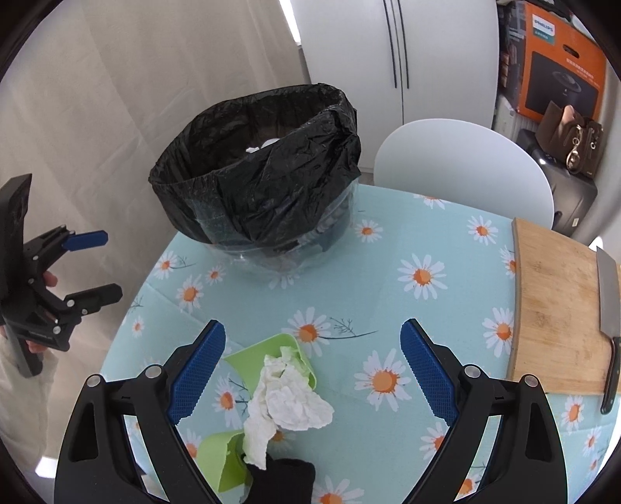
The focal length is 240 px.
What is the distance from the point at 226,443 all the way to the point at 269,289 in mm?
206

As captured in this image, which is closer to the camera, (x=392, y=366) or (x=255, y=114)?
(x=392, y=366)

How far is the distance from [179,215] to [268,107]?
0.741 ft

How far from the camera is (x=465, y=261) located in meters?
0.272

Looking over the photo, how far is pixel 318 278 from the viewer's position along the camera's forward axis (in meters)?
0.310

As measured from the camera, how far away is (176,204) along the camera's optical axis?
0.192 m

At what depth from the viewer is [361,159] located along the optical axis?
1427 millimetres

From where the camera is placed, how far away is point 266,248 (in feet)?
0.767

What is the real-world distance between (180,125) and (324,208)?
0.625 metres

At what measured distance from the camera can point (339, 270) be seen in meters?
0.310

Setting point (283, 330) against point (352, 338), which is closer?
point (352, 338)

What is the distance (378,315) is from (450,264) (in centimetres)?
12.0

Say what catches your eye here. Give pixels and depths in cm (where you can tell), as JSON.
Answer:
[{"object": "orange box", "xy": [559, 65]}, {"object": "wooden cutting board", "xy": [555, 306]}, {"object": "cleaver", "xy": [609, 310]}, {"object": "crumpled white tissue", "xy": [289, 403], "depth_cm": 16.3}, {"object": "black bag", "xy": [255, 182], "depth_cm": 16.8}, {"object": "white chair", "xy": [461, 166], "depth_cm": 37.1}]

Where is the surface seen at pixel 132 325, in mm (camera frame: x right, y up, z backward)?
(-326, -124, -336)

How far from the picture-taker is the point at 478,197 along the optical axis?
14.72 inches

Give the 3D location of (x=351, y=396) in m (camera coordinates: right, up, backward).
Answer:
(0.044, -0.147, -0.221)

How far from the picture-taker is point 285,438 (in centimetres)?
20.6

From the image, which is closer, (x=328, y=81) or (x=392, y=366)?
(x=392, y=366)
